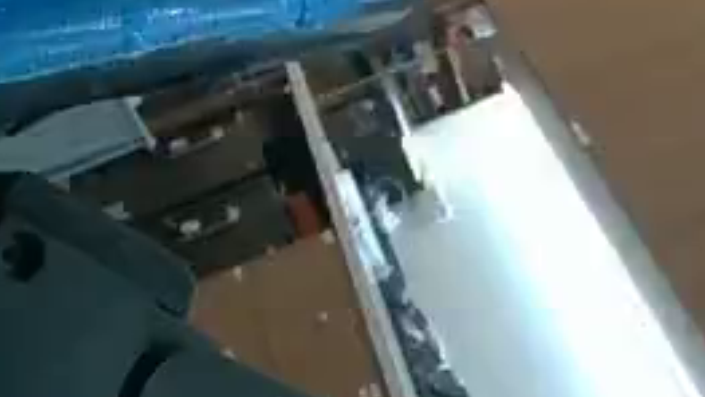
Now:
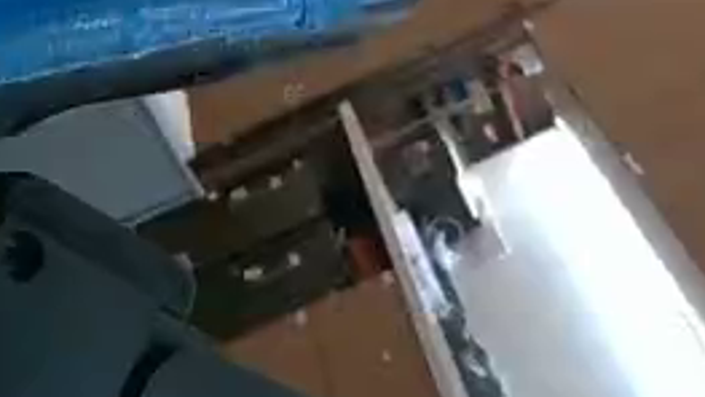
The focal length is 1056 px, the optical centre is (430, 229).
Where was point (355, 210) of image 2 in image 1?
[296, 166]
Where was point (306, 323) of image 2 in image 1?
[244, 280]
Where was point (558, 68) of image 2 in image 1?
[511, 34]
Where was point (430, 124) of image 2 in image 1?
[376, 84]
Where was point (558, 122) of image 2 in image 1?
[506, 87]
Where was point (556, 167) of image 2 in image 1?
[502, 134]
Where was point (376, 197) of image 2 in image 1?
[320, 155]
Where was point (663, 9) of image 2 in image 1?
out of view
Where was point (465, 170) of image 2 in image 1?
[410, 132]
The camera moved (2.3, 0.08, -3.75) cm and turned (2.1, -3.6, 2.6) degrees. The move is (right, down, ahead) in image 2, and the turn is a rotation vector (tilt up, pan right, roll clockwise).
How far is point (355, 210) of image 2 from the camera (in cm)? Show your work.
In image 1: (296, 166)
Lens distortion: small
Corrected for the turn = (296, 166) rotated by (-2.1, 3.6, -2.6) degrees = (361, 210)
Shift in x = 361 − 355 = 6 px, too small to triangulate
Depth ≈ 316.1 cm
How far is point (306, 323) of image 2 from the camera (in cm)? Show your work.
In image 1: (244, 280)
Lens distortion: small
Corrected for the turn = (244, 280) rotated by (-2.1, 3.6, -2.6) degrees = (315, 325)
Shift in x = 315 − 306 = 9 px, too small to triangulate
Depth ≈ 287.6 cm
